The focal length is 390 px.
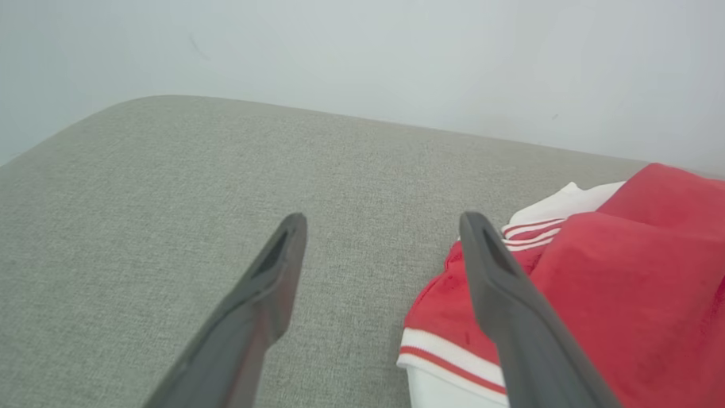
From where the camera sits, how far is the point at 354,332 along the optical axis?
0.21 meters

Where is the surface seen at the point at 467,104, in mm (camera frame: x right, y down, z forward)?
(172, -164, 620)

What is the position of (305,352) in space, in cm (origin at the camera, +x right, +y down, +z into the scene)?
(-3.0, 7.8, 19.8)

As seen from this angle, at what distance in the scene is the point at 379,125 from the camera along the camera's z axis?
1.470 feet

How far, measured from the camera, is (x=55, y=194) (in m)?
0.29

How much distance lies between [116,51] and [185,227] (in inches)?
20.46

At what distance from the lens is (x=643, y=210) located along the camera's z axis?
252mm

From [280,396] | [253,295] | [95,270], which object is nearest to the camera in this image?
[253,295]

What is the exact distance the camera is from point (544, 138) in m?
0.64

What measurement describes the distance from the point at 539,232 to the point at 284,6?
0.50 meters

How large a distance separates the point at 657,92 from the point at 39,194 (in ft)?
2.60

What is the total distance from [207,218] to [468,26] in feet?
1.58

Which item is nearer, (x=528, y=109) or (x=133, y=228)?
(x=133, y=228)

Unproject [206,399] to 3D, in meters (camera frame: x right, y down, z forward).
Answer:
(-0.025, 0.032, 0.061)

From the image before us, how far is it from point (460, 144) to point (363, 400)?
12.36 inches

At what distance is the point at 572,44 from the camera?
1.840ft

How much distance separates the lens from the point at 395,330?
21.1cm

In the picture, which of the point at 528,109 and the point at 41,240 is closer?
the point at 41,240

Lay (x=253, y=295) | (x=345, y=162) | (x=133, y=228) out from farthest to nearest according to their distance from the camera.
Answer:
(x=345, y=162)
(x=133, y=228)
(x=253, y=295)

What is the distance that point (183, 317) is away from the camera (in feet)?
0.68

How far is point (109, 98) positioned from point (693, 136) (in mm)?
998

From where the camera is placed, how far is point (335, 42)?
58.8cm

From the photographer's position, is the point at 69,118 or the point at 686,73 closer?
the point at 686,73
